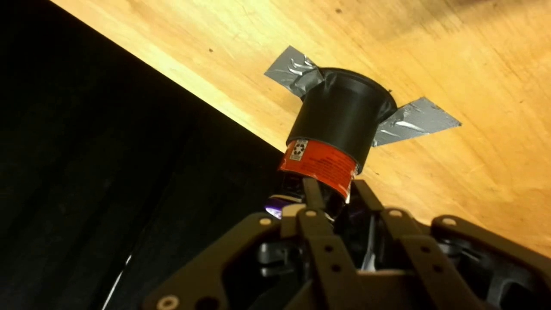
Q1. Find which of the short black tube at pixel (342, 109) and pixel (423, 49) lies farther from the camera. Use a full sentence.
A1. Checking the short black tube at pixel (342, 109) against pixel (423, 49), the farther from the camera turns out to be the short black tube at pixel (342, 109).

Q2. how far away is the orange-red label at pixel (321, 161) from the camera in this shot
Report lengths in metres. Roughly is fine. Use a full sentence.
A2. The range from the camera to the orange-red label at pixel (321, 161) is 0.27 metres.

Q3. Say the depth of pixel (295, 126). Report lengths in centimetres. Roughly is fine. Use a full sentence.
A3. From where the picture was taken, pixel (295, 126) is about 30 centimetres away.

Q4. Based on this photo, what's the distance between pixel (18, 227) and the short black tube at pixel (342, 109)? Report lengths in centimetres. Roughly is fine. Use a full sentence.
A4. Pixel (18, 227) and the short black tube at pixel (342, 109) are 67 centimetres apart.

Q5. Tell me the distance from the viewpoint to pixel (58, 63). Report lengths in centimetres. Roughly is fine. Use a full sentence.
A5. The estimated depth of pixel (58, 63) from the camera is 64 centimetres.

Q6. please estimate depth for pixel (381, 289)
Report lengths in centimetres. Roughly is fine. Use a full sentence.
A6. The camera sees pixel (381, 289) at a depth of 8 centimetres.

